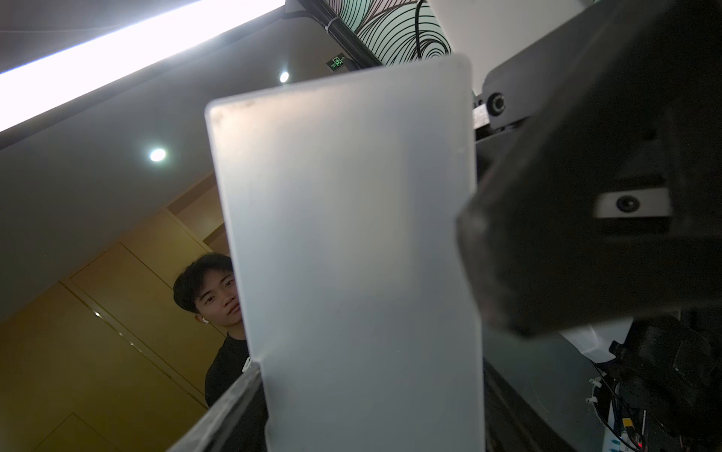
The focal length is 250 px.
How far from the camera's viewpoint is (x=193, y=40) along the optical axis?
0.472 meters

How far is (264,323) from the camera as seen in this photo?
0.081 metres

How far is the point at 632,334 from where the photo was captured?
278 millimetres

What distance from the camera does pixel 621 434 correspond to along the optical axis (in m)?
0.338

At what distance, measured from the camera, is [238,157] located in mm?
73

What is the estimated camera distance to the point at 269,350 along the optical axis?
0.082m

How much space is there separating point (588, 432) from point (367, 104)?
0.563 metres

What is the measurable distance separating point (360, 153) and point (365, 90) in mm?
15

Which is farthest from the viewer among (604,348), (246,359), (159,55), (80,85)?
(246,359)

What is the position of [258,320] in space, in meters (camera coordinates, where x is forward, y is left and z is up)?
(0.081, 0.034, -0.029)

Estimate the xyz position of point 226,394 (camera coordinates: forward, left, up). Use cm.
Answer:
(7.4, 4.1, -4.7)

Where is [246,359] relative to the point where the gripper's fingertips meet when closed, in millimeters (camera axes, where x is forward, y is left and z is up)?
(822, 434, -407)

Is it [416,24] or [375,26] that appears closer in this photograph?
[416,24]

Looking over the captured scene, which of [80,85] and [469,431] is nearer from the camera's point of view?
[469,431]

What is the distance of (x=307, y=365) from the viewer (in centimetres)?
8.2

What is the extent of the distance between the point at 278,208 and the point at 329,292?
2.8 cm

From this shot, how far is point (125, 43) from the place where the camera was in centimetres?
41.5

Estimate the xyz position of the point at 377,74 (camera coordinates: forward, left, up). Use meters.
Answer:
(0.065, -0.003, 0.036)

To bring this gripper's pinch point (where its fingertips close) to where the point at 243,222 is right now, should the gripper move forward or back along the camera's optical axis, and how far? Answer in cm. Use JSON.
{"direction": "back", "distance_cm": 1.9}

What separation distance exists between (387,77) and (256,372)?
93 mm

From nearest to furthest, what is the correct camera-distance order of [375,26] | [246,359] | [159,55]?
[159,55] < [375,26] < [246,359]

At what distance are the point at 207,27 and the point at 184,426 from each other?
10.296 feet

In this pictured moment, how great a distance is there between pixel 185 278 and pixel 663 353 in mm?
1099

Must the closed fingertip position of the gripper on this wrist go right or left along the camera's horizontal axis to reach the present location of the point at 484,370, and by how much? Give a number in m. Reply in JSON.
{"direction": "right", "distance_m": 0.040}

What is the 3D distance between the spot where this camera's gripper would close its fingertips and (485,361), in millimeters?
42

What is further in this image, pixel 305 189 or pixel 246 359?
pixel 246 359

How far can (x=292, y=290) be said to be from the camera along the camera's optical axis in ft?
0.257
